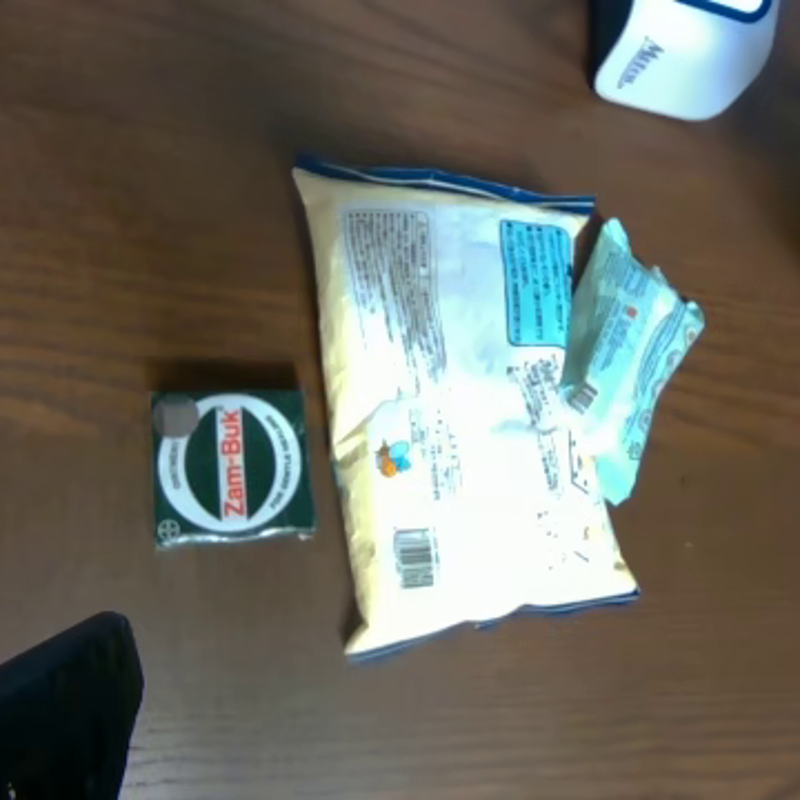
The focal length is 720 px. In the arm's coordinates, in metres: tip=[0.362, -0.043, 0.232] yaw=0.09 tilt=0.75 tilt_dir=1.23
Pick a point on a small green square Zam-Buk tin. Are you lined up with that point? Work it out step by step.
Small green square Zam-Buk tin: at (232, 434)
Going straight down, the gripper lands at: (275, 583)
Gap right in the picture ≈ -0.024 m
Gap up in the picture ≈ 0.059 m
Picture right, in the arm's axes = (cos(yaw), sin(yaw)) = (cos(0.09), sin(0.09)) = (0.996, 0.090)
Picture up, in the arm's axes = (-sin(yaw), cos(yaw)) = (-0.090, 0.996)
Move = gap right × picture right + gap up × picture up = -0.024 × (0.996, 0.090) + 0.059 × (-0.090, 0.996) = (-0.029, 0.057) m
Goal = tip + move = (0.362, -0.043) + (-0.029, 0.057) = (0.333, 0.014) m
Distance to move = √((-0.029)² + 0.057²) = 0.064 m
Lined up (within 0.02 m)? 0.064 ≥ 0.02, so no
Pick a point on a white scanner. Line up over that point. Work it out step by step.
White scanner: at (681, 47)
Going straight down, the gripper lands at: (275, 583)
Gap right in the picture ≈ 0.183 m
Gap up in the picture ≈ 0.277 m
Picture right, in the arm's axes = (cos(yaw), sin(yaw)) = (cos(0.09), sin(0.09)) = (0.996, 0.090)
Picture up, in the arm's axes = (-sin(yaw), cos(yaw)) = (-0.090, 0.996)
Move = gap right × picture right + gap up × picture up = 0.183 × (0.996, 0.090) + 0.277 × (-0.090, 0.996) = (0.157, 0.292) m
Goal = tip + move = (0.362, -0.043) + (0.157, 0.292) = (0.519, 0.249) m
Distance to move = √(0.157² + 0.292²) = 0.332 m
Lined up to begin with (within 0.02 m)? 0.332 ≥ 0.02, so no
